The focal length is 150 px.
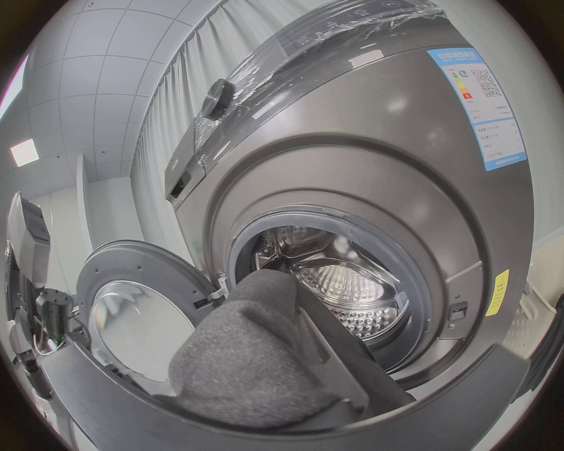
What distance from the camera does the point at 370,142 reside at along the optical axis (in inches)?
4.04

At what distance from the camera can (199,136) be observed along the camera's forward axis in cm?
19.9

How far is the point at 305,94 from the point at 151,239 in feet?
11.19

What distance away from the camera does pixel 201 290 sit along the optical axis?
0.27 metres

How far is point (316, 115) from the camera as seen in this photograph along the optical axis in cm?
11.5

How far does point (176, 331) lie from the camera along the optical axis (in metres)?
0.25

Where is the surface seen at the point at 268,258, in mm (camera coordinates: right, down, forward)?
(-49, 123, 559)

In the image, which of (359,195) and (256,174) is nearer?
(359,195)

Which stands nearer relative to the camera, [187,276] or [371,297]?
[187,276]

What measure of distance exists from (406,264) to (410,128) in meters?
0.11

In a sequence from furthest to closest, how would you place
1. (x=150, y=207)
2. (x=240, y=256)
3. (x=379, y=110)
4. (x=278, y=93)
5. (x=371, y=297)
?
(x=150, y=207)
(x=371, y=297)
(x=240, y=256)
(x=278, y=93)
(x=379, y=110)

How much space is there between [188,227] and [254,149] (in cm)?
25.0

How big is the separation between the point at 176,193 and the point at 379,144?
37.8cm

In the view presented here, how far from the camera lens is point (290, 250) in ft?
1.84

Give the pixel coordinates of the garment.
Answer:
(265, 352)

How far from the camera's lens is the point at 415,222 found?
104mm

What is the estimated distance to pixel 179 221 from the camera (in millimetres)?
333

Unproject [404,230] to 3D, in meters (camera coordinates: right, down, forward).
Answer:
(0.107, 0.004, 0.111)
